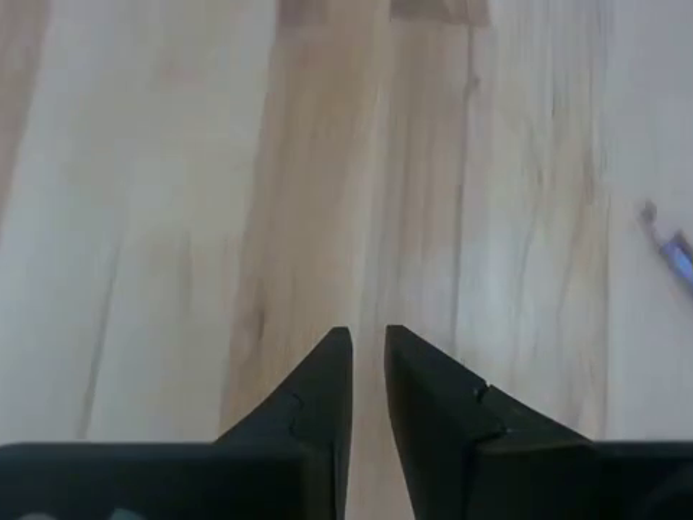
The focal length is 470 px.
Give me the range from the camera to the point at (491, 379). (in cm) Number only.
16.7

From where this photo was taken, how far away is the point at (172, 233)? (in cm) Number only.
16.8

So is the point at (347, 230) further from the camera than 9.4 cm, would you say? Reply YES or NO.
YES

Between the point at (347, 230) and the point at (491, 379), what's the distance? (in cm) Number only.
7.2

Let me know the depth of the point at (615, 304). (in cm) Number only.
17.4

Distance from the point at (615, 304) to the point at (172, 233)? (in cm) Number only.
16.1

Guess how far the point at (71, 415) is from the lens. (in cm) Number only.
15.5

